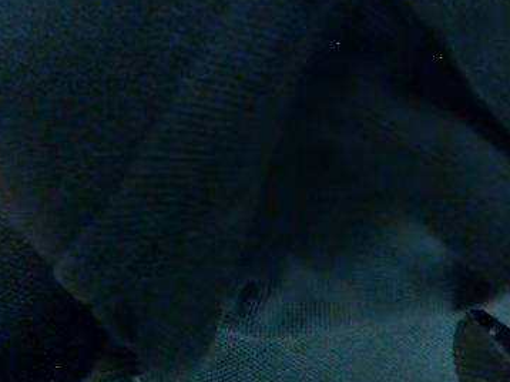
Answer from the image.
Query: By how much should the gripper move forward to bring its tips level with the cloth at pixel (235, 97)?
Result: 0.7 cm.
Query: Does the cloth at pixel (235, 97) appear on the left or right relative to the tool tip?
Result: Left.
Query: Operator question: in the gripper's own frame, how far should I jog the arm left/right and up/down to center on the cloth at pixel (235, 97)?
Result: Left 1.2 cm / up 4.8 cm.
